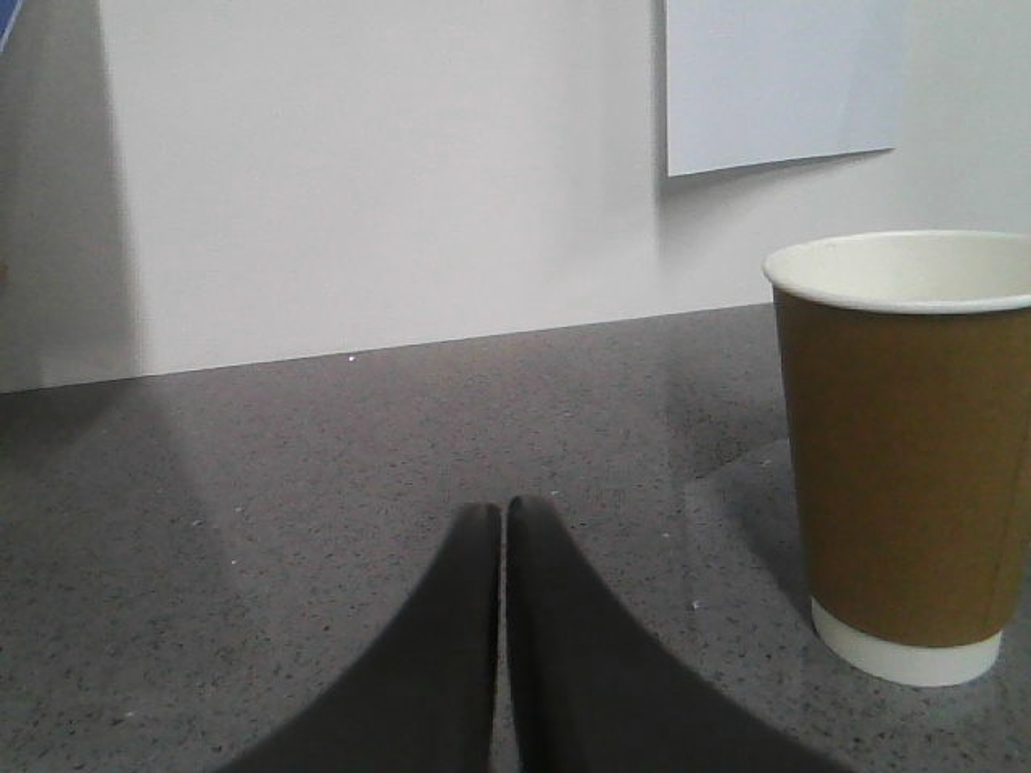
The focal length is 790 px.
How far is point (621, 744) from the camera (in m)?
0.061
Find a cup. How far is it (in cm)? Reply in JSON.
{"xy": [904, 450], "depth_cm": 22.2}
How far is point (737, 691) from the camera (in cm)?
25.8
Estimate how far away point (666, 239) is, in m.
0.636
